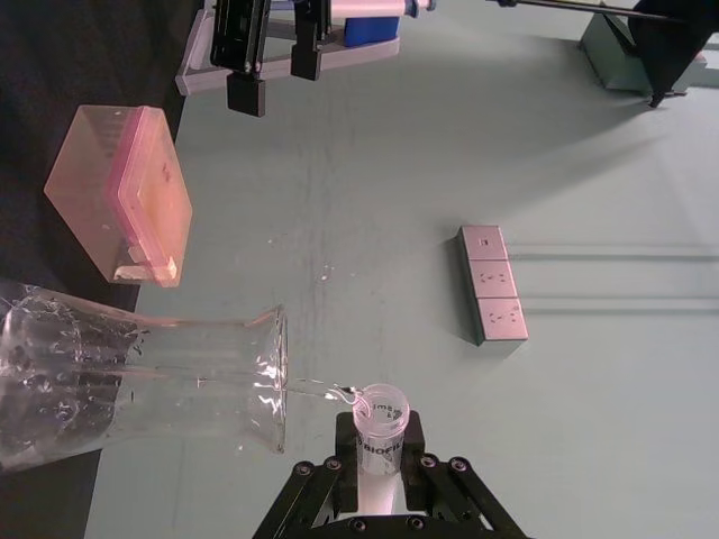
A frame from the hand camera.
[INFO] range to the spot at pixel 58,28: 28 cm
[INFO] the spot at pixel 183,295 camera depth: 81 cm
[INFO] the spot at pixel 543,32 camera distance: 142 cm
[INFO] the spot at pixel 155,143 to the spot at pixel 543,32 dist: 150 cm
[INFO] estimated depth of the spot at pixel 426,117: 113 cm
[INFO] farthest of the spot at pixel 225,168 and the spot at pixel 155,143: the spot at pixel 225,168
[INFO] sensor-to-spot at pixel 351,133 distance: 107 cm
